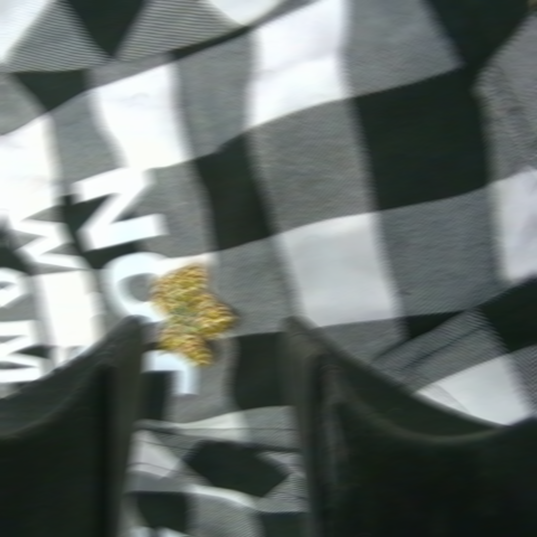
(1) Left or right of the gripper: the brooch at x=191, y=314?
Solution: left
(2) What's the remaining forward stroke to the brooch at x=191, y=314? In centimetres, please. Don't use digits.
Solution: four centimetres
